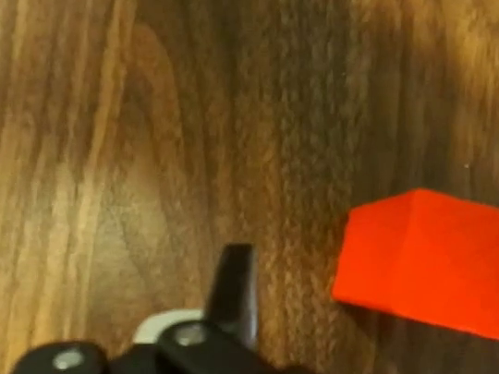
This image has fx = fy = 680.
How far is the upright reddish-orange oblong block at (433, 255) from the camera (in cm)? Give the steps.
True size ~ 3.0 cm
Endpoints: (417, 322), (449, 194)
Size in the image = sqrt((449 - 417)**2 + (322 - 194)**2) = 132 px
Distance = focal length * true size / size in the image = 680 * 3.0 / 132 = 15.5 cm
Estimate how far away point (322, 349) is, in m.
0.209
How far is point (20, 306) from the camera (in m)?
0.192
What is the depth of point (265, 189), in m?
0.210
